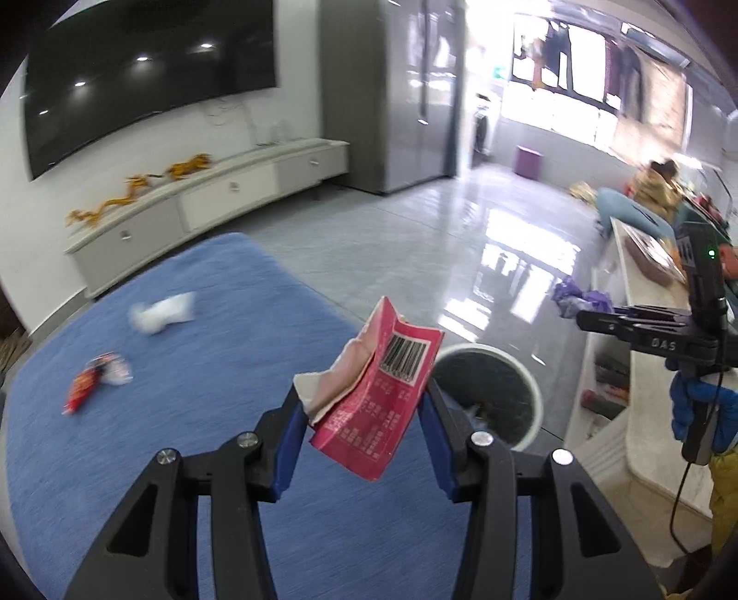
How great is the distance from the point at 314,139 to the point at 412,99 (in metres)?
0.743

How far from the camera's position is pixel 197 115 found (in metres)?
1.105

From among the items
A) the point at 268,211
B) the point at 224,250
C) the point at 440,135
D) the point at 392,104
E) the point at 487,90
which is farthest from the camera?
the point at 487,90

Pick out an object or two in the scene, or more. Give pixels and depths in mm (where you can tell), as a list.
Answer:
- bin [489, 393]: 571 mm
- pink wrapper [378, 393]: 101 mm
- white crumpled tissue [162, 314]: 274 mm
- red snack wrapper [92, 379]
- white ledge [659, 408]
- low white cabinet [208, 199]: 1222 mm

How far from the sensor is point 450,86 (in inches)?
66.75

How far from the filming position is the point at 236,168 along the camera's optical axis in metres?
1.256

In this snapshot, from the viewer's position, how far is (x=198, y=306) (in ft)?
1.047

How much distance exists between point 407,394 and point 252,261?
359 millimetres

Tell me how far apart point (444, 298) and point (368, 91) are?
4.612ft

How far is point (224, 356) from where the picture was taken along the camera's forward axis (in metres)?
0.266

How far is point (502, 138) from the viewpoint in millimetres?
2847

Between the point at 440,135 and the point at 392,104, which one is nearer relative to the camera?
the point at 392,104

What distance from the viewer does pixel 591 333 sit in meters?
0.726

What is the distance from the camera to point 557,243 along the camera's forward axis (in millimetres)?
1510

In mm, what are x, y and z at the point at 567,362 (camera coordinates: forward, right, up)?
(828, 739, -185)

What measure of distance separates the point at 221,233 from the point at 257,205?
0.276m

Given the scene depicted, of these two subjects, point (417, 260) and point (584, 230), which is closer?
point (417, 260)

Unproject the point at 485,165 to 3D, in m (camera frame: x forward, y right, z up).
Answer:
(2.919, 1.488, 1.796)
